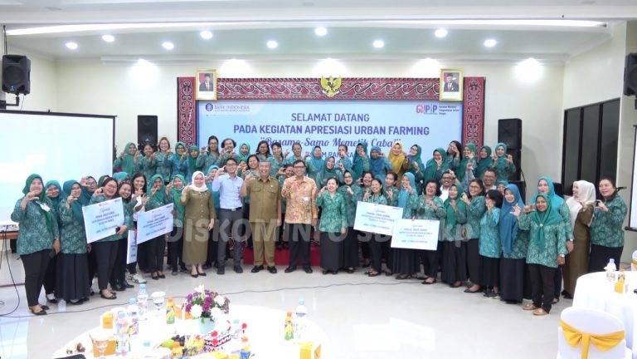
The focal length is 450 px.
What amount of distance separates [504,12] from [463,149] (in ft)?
8.55

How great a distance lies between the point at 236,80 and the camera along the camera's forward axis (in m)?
8.73

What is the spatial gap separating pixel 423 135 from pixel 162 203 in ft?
16.6

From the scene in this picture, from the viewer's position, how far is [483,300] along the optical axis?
5004mm

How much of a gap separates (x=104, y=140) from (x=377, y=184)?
3.97 metres

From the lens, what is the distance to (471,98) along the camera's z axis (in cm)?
849

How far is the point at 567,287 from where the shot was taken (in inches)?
198

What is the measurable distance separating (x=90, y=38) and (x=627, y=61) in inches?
308

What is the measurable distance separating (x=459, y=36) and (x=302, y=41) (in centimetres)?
254

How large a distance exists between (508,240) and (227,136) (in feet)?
18.9

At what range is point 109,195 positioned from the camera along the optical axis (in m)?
4.80

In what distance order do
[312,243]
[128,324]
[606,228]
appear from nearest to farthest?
[128,324]
[606,228]
[312,243]

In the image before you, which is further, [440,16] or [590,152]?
[590,152]

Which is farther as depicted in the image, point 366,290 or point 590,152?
point 590,152

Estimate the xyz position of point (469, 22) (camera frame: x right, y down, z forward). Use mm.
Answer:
(2191, -2287, 6570)

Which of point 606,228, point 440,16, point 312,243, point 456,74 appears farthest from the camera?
point 456,74

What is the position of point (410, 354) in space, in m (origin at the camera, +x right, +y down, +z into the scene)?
(0.75, 1.42, 3.67)

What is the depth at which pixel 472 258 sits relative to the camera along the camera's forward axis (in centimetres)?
525

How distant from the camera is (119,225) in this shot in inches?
191

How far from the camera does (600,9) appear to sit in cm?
544

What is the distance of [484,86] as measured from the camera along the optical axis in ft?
27.9

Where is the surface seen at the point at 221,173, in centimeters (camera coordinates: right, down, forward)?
(-130, -8, 605)
